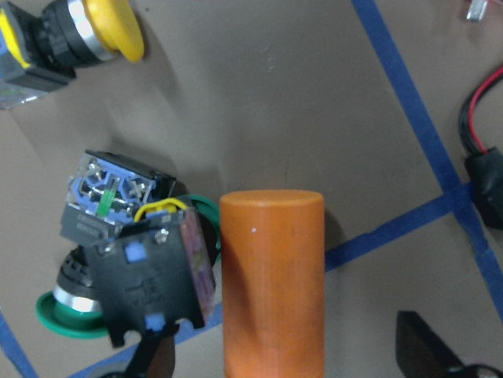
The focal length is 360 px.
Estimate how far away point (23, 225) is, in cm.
18.2
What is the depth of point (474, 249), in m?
0.182
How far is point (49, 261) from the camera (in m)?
0.184
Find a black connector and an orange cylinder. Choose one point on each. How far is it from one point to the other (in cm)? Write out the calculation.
Black connector: pixel (484, 168), depth ~ 16.9 cm
Orange cylinder: pixel (273, 228), depth ~ 13.9 cm
Difference across the image ~ 10.3 cm
Depth difference = 16.9 - 13.9 = 3.0 cm
Total distance = sqrt(difference across the image**2 + depth difference**2) = sqrt(10.3**2 + 3.0**2) = 10.7 cm
